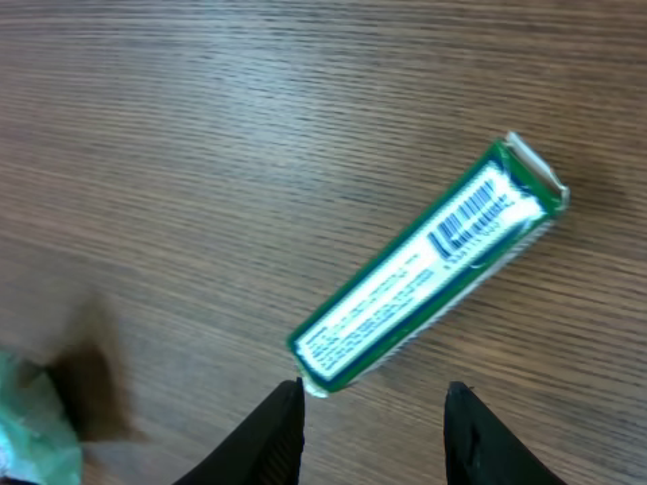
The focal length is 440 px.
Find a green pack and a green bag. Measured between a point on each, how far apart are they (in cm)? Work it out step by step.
Green pack: pixel (499, 208), depth ~ 11.1 cm
Green bag: pixel (10, 435), depth ~ 20.0 cm
Offset across the image ~ 22.3 cm
Depth offset = 20.0 - 11.1 = 8.9 cm
Straight-line distance = sqrt(offset across the image**2 + depth offset**2) = sqrt(22.3**2 + 8.9**2) = 24.0 cm
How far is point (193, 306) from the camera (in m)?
0.198
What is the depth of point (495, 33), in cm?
13.5
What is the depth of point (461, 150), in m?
0.145
